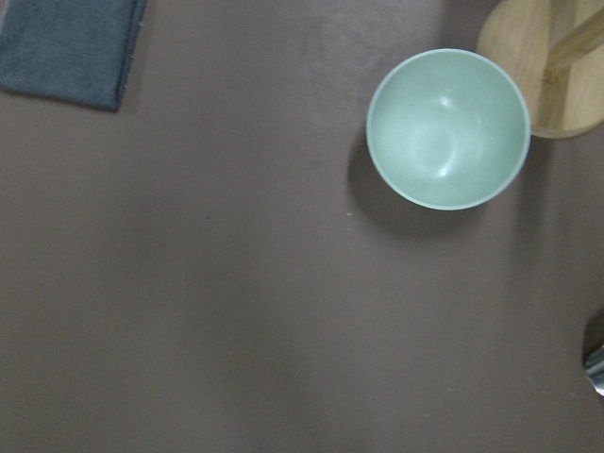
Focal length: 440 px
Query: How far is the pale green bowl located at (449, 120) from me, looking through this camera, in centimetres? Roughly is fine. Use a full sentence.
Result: The pale green bowl located at (449, 120) lies at roughly 41 centimetres from the camera.
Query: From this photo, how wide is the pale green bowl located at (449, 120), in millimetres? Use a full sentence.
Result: The span of the pale green bowl located at (449, 120) from edge to edge is 135 millimetres.
